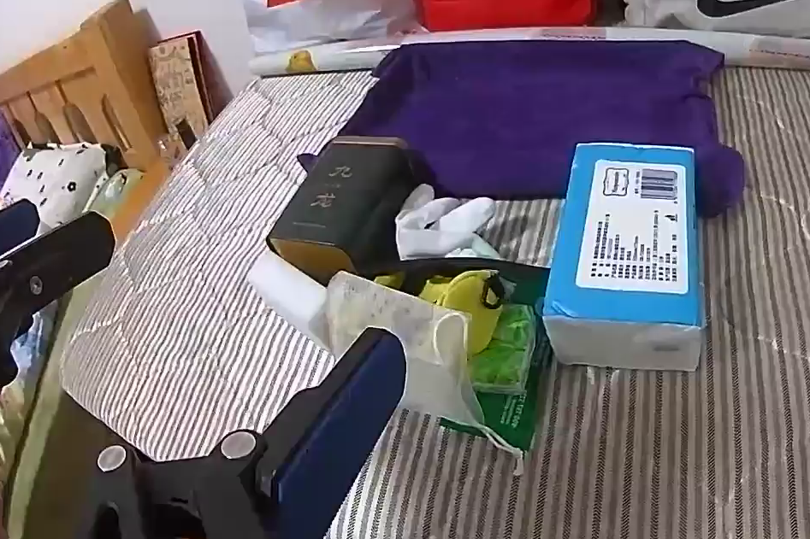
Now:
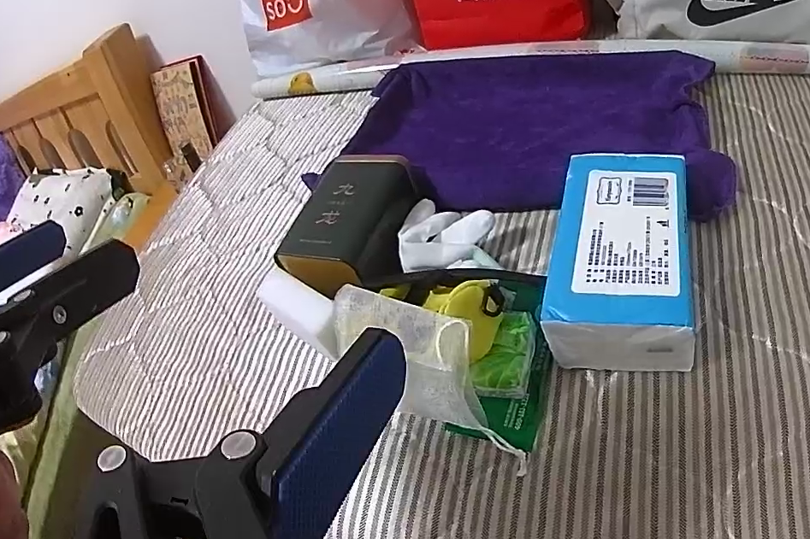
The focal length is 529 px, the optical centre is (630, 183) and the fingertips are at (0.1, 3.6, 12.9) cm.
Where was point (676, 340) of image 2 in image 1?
[682, 339]
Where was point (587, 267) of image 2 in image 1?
[592, 261]
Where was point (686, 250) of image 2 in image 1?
[694, 246]
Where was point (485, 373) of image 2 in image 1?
[483, 368]
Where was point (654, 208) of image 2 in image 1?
[662, 202]
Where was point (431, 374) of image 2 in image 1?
[428, 369]
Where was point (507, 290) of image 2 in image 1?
[508, 282]
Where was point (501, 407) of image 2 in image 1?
[498, 403]
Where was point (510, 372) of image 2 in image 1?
[508, 368]
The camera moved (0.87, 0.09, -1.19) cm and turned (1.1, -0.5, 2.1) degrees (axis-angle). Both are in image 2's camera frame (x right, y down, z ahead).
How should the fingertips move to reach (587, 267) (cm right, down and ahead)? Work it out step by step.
In image 1: (592, 261)
Lens distortion: small
With the camera's turn undone = (592, 261) rotated by (-1.1, 0.5, -2.1) degrees = (600, 273)
Disparity in x = 600 - 587 = 13 px
Pixels from centre = 600 - 630 = -30 px
Depth = (focal length × move right - pixels from centre × move ahead) / disparity = (529 × 0.87 - (-30) × (-1.19)) / 13 = (460.23 - 35.7) / 13 = 424.53 / 13 = 32.7 cm
Right of the camera = (x - centre x) × depth / focal length = (587 - 630) × 32.7 / 529 = -2.7 cm
Down from the camera = (y - centre y) × depth / focal length = (267 - 183) × 32.7 / 529 = 5.2 cm
Offset = (right, down, depth) - fingertips = (-2.7, 5.2, 32.7) - (0.1, 3.6, 12.9) = (-2.8, 1.6, 19.8) cm
If I closed now, would that point be between the fingertips? no
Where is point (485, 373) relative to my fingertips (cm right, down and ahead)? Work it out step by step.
In image 1: (483, 368)
Lens distortion: too large to triangulate
Depth by eye ≈ 29.0 cm
Right of the camera ≈ -8.6 cm
Down from the camera ≈ 11.3 cm
Offset = (right, down, depth) - fingertips = (-8.6, 11.3, 29.0) - (0.1, 3.6, 12.9) = (-8.7, 7.7, 16.1) cm
If I closed now, would that point be between the fingertips? no
